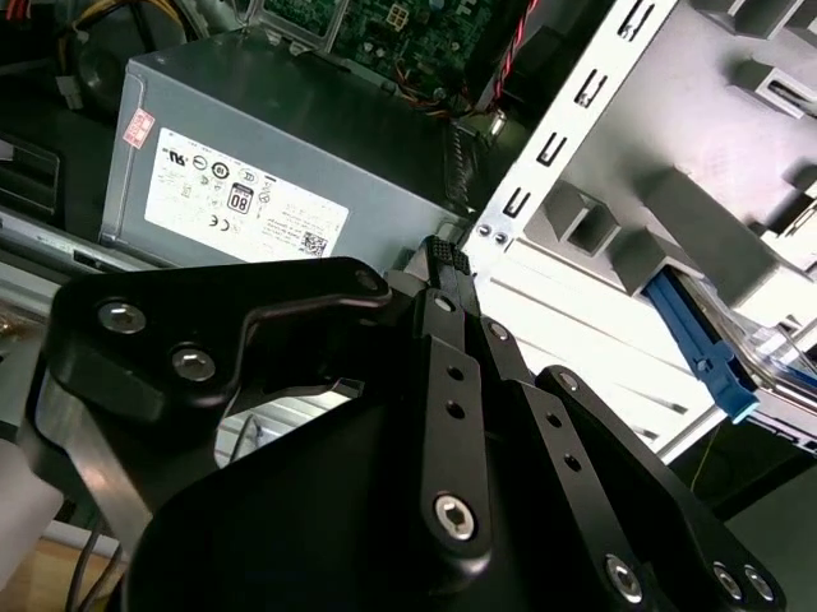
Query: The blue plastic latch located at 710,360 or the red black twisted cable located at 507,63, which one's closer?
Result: red black twisted cable
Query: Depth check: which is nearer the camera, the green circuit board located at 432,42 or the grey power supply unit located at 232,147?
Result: grey power supply unit
